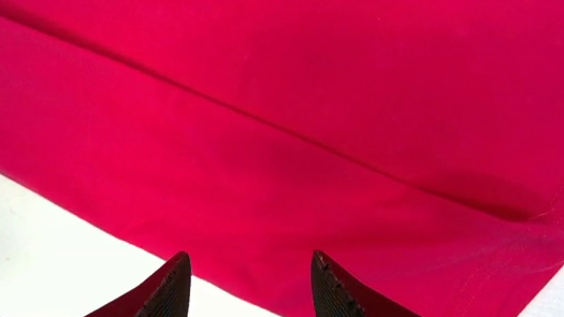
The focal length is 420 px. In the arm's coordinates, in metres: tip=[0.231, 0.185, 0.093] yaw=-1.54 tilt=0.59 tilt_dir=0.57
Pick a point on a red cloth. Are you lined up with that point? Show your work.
Red cloth: pixel (245, 102)
Where the gripper would land: (303, 180)
Gap right in the image ≈ -0.032 m
Gap up in the image ≈ 0.038 m
Image right, in the arm's axes = (cos(yaw), sin(yaw)) = (cos(-1.54), sin(-1.54)) = (0.031, -1.000)
Image up, in the arm's axes = (-sin(yaw), cos(yaw)) = (1.000, 0.031)
Move = gap right × image right + gap up × image up = -0.032 × (0.031, -1.000) + 0.038 × (1.000, 0.031) = (0.037, 0.033) m
Goal = tip + move = (0.231, 0.185) + (0.037, 0.033) = (0.268, 0.218) m
Length of the move = √(0.037² + 0.033²) = 0.050 m
Lined up (within 0.02 m)? 0.050 ≥ 0.02, so no
